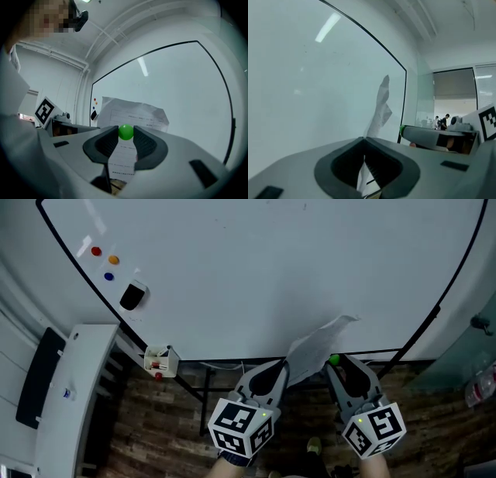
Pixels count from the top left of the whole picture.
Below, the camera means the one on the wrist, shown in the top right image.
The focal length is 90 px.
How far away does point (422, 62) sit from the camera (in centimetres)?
132.8

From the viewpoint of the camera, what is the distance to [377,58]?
458 mm

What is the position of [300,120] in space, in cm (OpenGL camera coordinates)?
(-21.3, -6.8, -20.7)

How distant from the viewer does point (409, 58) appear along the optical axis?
5.360 feet

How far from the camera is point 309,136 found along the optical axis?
225 mm

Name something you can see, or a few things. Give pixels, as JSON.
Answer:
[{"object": "crumpled white paper sheet", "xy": [381, 110]}]

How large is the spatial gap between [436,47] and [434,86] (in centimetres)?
99.0

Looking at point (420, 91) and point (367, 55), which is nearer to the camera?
point (367, 55)

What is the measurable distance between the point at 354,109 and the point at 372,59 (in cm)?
27.8

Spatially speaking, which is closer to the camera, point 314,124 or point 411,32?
point 314,124

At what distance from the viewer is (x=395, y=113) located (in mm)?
612

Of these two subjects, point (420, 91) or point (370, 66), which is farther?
point (420, 91)

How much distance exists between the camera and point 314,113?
0.790 feet

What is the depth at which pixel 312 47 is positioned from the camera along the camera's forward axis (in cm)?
21.9

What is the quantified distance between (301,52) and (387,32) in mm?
1406

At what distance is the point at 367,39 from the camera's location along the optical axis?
15.65 inches

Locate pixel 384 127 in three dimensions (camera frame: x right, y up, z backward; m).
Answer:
(0.074, -0.168, -0.519)

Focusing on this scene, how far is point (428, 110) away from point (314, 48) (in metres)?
1.737
